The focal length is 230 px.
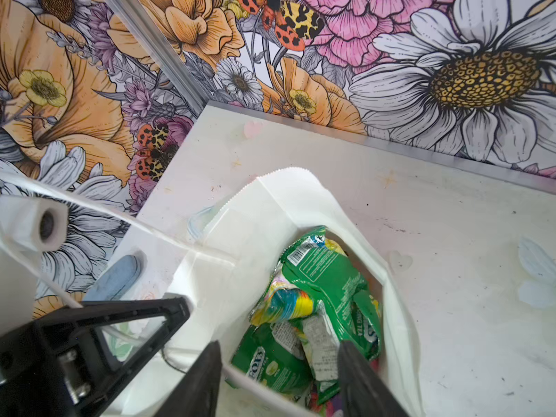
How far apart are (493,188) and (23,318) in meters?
0.532

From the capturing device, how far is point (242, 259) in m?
0.210

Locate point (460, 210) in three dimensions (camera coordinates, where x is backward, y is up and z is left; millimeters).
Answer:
(-353, -4, -279)

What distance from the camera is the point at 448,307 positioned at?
0.316 metres

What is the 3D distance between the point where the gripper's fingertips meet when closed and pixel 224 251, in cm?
11.3

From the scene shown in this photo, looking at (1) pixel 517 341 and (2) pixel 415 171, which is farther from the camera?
(2) pixel 415 171

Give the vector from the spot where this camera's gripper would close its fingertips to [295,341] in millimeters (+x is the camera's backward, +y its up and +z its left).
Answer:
(-182, -95, -19)

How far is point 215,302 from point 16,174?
51.7cm

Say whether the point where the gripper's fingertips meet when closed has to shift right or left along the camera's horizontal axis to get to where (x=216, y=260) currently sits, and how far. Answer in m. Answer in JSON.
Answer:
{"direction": "left", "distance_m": 0.051}

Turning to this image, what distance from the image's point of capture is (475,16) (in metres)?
0.239

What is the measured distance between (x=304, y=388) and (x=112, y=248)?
23.85 inches

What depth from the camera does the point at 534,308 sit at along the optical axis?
287 millimetres

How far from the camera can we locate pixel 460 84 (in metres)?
0.298

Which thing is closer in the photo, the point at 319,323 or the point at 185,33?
the point at 319,323

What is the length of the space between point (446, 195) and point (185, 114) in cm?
64.9

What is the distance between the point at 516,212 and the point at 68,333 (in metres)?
0.509

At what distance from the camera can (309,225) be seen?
10.12 inches

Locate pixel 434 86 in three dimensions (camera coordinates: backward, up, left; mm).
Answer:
(-317, 152, -211)

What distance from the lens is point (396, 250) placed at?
364 mm

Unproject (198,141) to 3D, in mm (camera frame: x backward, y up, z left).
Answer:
(-629, 164, 211)

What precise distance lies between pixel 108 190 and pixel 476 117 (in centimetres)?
73.3

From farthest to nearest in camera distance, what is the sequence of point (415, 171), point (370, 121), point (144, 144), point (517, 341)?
point (144, 144) → point (370, 121) → point (415, 171) → point (517, 341)

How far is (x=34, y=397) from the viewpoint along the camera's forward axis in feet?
0.413

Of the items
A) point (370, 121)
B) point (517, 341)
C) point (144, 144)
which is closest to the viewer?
point (517, 341)

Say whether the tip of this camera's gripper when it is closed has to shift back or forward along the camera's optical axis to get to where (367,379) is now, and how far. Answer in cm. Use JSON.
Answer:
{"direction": "back", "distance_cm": 2.4}

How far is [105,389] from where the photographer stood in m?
0.142

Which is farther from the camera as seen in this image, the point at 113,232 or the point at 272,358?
the point at 113,232
